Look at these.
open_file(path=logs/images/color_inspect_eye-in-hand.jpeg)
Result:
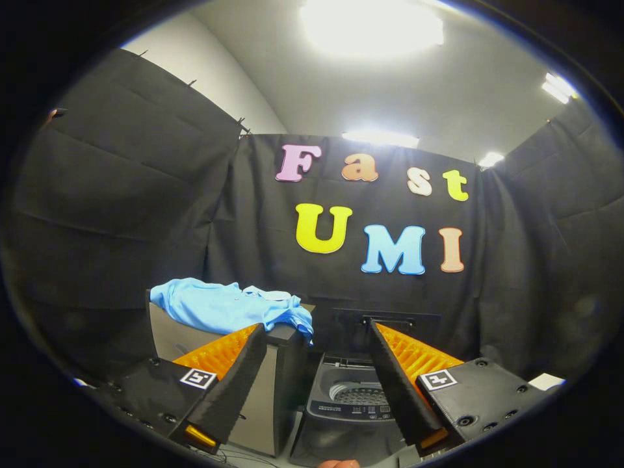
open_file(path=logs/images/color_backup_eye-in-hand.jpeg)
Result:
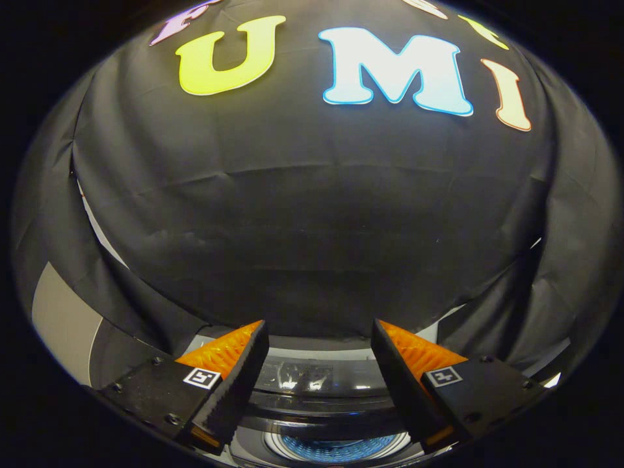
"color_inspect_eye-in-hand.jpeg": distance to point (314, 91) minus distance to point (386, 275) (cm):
61.7
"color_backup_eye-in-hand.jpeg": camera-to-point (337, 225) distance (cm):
56.9
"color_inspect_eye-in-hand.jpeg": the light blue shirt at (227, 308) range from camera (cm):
36.5
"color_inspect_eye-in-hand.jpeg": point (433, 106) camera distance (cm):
155.3
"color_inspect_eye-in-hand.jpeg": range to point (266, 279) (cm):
108.0
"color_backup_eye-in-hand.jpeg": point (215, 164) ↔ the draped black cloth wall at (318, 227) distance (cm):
35.1
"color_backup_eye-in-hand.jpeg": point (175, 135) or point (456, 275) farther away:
point (456, 275)
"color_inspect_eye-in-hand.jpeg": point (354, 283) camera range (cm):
107.3
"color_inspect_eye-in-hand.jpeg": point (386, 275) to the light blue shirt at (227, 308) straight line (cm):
90.2
